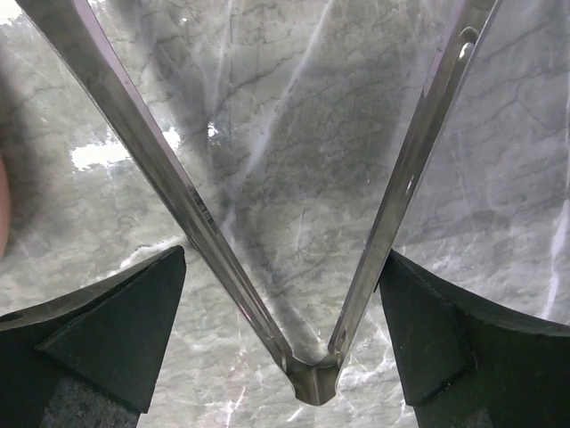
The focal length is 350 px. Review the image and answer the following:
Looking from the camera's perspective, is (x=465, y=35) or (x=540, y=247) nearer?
(x=465, y=35)

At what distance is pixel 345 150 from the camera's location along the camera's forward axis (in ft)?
0.421

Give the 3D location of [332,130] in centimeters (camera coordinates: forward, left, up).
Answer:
(12.4, -1.4, 2.9)

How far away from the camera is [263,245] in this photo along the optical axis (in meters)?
0.156

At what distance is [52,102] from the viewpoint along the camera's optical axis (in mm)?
118

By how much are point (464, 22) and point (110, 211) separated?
0.475 ft

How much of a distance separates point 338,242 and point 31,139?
0.125 meters

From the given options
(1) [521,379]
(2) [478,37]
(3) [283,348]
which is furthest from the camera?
(3) [283,348]

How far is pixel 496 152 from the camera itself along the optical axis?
12.9cm

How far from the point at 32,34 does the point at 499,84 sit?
0.486 ft

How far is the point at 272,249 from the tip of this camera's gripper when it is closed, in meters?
0.009

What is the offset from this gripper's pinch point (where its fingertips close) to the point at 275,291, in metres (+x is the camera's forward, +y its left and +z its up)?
(0.024, 0.003, -0.021)

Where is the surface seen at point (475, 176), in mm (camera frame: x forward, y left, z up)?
(135, -71, 14)

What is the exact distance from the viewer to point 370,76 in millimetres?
113

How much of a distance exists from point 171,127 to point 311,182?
0.055 metres

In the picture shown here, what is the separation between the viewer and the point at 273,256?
16.0 centimetres

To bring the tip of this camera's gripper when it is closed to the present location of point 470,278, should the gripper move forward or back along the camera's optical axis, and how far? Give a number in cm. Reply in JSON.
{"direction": "forward", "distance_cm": 1.9}

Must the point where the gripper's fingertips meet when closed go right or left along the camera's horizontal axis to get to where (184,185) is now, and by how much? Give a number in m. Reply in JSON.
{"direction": "left", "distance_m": 0.036}

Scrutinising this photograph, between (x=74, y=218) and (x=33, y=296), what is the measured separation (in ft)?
0.209

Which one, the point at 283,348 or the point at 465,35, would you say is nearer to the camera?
the point at 465,35

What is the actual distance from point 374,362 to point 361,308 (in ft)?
0.213

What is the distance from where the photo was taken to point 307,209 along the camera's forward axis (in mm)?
144

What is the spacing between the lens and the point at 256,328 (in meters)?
0.185

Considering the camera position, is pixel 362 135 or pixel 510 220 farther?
pixel 510 220

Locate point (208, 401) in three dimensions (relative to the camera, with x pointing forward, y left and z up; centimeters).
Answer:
(24.1, 5.7, -13.1)

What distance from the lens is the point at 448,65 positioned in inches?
4.27

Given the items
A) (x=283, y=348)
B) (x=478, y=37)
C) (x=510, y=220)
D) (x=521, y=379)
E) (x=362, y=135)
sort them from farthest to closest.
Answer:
(x=283, y=348), (x=510, y=220), (x=362, y=135), (x=478, y=37), (x=521, y=379)
